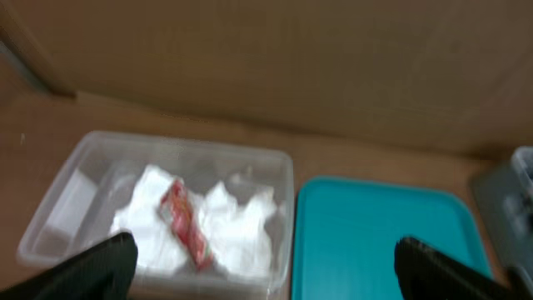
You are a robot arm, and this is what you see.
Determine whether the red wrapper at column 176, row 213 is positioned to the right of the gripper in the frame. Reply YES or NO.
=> NO
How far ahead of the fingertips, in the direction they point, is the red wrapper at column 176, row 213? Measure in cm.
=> Approximately 26.0 centimetres.
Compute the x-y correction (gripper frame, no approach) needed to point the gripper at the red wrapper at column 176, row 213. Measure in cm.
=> Left by 13.9 centimetres; down by 19.8 centimetres.
